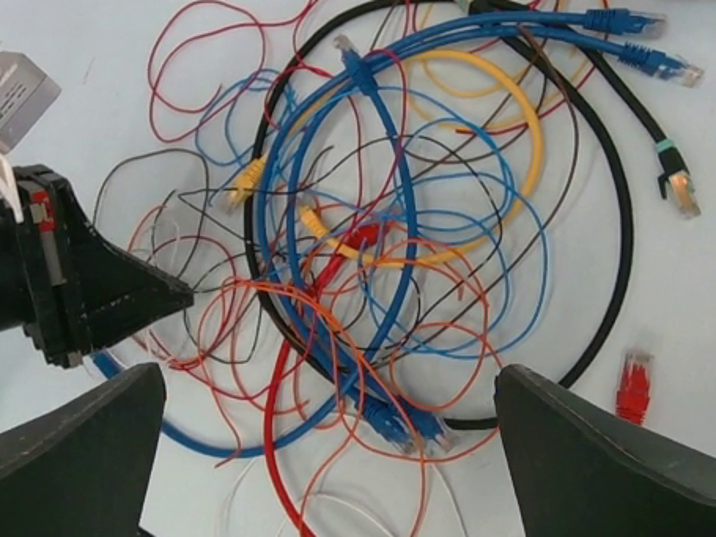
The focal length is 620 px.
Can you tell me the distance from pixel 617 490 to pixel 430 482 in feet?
0.90

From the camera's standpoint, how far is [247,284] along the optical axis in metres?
0.42

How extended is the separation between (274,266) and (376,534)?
0.589 ft

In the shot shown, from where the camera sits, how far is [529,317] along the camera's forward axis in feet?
1.15

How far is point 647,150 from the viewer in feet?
1.15

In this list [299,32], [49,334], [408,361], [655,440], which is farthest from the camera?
[299,32]

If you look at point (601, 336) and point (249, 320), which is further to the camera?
point (249, 320)

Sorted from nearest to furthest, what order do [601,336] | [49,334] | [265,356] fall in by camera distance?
1. [49,334]
2. [601,336]
3. [265,356]

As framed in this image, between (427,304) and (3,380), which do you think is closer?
(427,304)

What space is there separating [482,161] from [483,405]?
14.7 cm

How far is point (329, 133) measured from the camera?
429 mm

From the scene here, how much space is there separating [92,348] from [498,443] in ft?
0.75

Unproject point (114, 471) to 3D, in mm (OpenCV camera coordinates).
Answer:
(-46, 38, 111)

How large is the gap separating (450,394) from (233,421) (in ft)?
0.48

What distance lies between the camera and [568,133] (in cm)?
37.0

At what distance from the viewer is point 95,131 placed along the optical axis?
52.1 centimetres

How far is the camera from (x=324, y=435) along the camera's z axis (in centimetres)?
37.4

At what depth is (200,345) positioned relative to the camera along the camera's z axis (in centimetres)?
42.5

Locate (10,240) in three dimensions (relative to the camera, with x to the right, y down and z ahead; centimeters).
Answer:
(-16.8, -1.4, 29.1)

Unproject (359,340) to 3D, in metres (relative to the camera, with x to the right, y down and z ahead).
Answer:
(0.001, 0.045, 0.379)

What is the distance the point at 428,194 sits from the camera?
0.39 m

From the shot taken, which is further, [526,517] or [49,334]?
[49,334]

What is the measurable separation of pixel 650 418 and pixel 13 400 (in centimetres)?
46.0
